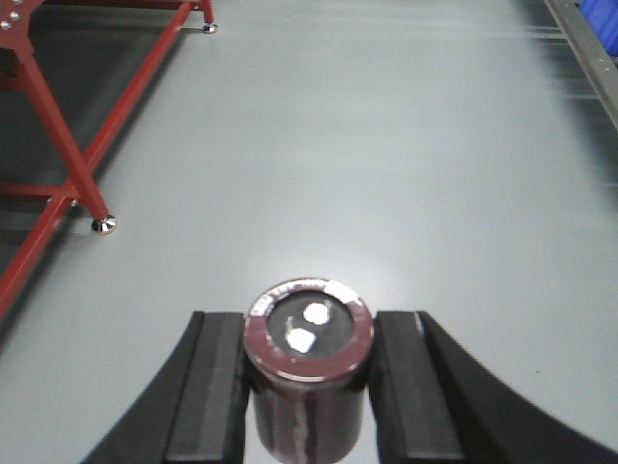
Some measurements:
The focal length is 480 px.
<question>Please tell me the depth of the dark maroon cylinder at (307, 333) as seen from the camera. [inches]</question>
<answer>4.8</answer>
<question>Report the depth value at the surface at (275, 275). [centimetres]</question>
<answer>140.9</answer>
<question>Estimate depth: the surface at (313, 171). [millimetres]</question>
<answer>1720</answer>
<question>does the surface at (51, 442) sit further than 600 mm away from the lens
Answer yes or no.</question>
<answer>Yes.</answer>
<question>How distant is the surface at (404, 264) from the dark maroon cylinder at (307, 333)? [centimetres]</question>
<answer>134.1</answer>
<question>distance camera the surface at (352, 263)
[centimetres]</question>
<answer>143.3</answer>
